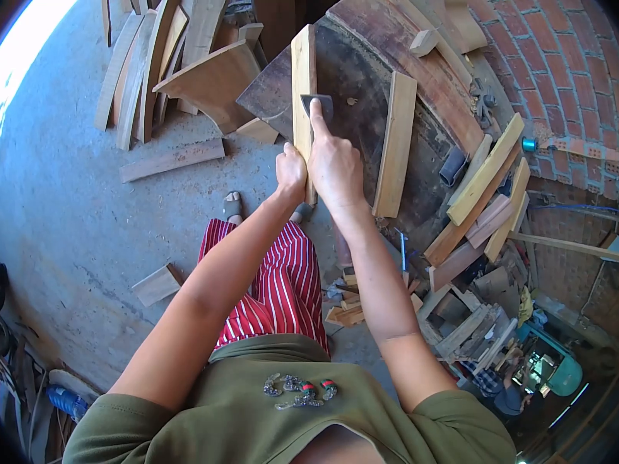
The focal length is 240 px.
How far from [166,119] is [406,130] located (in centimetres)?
102.0

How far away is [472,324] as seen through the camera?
1179 millimetres

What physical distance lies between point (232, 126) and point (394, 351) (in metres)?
1.05

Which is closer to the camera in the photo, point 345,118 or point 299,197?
point 299,197

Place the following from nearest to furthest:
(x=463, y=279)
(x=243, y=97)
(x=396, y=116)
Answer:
1. (x=243, y=97)
2. (x=396, y=116)
3. (x=463, y=279)

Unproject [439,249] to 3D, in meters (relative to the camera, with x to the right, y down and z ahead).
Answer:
(0.341, 0.047, 0.558)

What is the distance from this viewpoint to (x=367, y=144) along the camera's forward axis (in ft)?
1.49

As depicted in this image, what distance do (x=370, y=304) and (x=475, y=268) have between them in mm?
604

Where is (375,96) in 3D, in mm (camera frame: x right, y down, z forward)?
(136, -282, 424)

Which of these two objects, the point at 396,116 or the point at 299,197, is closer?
the point at 299,197

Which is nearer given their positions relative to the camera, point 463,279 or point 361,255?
point 361,255

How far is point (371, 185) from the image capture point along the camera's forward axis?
1.589 ft

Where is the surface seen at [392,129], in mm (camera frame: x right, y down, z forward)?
(168, -208, 431)

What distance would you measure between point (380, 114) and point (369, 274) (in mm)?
342

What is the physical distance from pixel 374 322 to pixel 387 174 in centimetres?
30.1

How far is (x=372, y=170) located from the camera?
1.550 ft

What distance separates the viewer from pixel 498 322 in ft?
3.66

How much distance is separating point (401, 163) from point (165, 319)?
1.600 ft

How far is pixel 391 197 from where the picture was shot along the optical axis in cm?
48.4

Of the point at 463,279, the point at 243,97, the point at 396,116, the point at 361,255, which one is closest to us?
the point at 361,255

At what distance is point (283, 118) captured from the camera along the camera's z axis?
0.40 meters

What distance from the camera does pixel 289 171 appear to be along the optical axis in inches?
14.76

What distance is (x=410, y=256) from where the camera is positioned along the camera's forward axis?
142.8 cm
